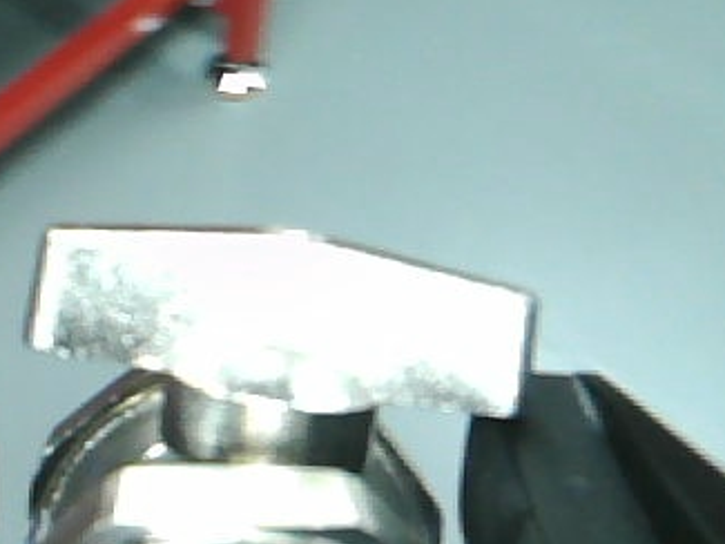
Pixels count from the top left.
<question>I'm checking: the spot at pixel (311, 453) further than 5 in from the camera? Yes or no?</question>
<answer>No</answer>
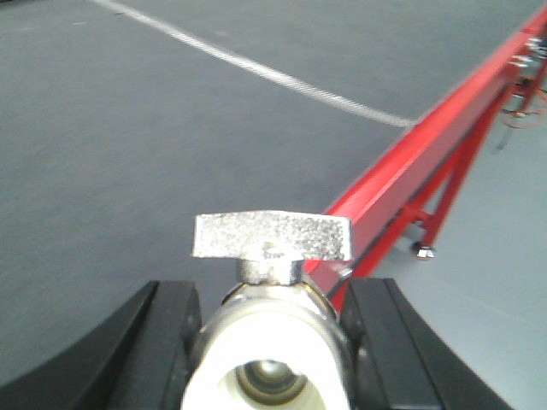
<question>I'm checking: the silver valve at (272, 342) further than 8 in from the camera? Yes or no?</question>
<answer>No</answer>
